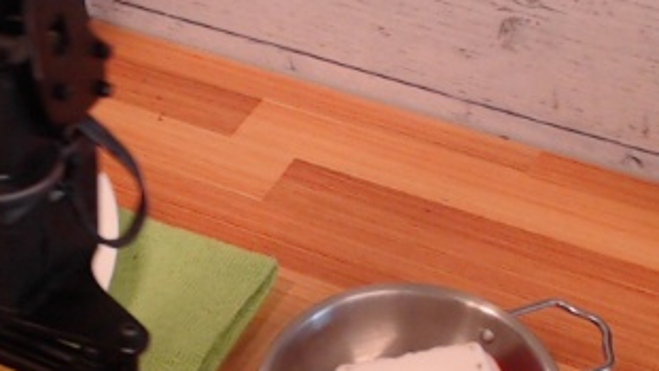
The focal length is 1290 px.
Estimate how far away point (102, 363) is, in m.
0.38
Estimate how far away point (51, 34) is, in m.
0.32
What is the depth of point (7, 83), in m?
0.33
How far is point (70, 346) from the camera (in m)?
0.39
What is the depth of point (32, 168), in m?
0.35
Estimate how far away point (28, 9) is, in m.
0.31
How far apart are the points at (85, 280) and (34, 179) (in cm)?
4.9
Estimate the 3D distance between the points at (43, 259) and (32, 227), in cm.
1.5
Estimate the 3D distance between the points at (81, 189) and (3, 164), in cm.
4.2
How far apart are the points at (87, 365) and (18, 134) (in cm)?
7.5
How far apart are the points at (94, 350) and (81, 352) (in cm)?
0.4
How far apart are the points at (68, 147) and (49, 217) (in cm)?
2.1
